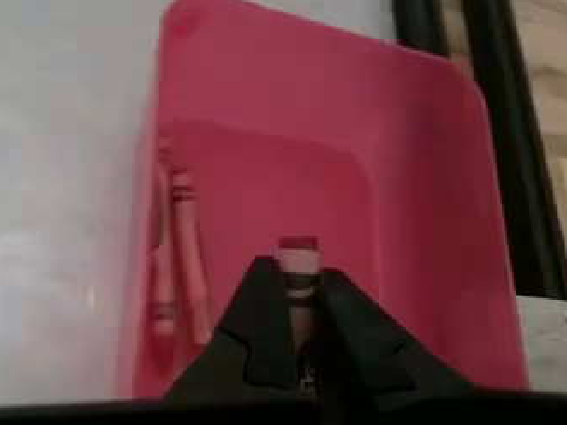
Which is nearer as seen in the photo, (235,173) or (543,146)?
(235,173)

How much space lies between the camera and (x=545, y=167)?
0.972 ft

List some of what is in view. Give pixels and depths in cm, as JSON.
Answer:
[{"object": "red crayon", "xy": [293, 264], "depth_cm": 10.0}, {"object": "red tray", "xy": [413, 146], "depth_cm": 24.4}]

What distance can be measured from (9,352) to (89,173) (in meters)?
0.07

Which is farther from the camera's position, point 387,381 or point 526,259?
point 526,259

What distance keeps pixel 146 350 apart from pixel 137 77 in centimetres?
10.9

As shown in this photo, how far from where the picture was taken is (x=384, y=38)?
284 millimetres

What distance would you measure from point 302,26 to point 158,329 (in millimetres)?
119

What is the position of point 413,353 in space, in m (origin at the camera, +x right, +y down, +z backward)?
(0.016, 0.018, -0.072)

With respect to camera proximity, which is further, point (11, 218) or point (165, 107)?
point (165, 107)

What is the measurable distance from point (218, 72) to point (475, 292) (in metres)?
0.13

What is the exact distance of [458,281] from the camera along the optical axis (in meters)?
0.22

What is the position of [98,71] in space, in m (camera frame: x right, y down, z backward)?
(-0.075, -0.057, -0.218)

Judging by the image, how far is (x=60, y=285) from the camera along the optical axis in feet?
0.61

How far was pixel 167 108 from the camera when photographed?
224 mm

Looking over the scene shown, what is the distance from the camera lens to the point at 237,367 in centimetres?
6.6

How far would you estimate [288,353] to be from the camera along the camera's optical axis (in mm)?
70

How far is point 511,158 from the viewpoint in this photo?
0.29 metres
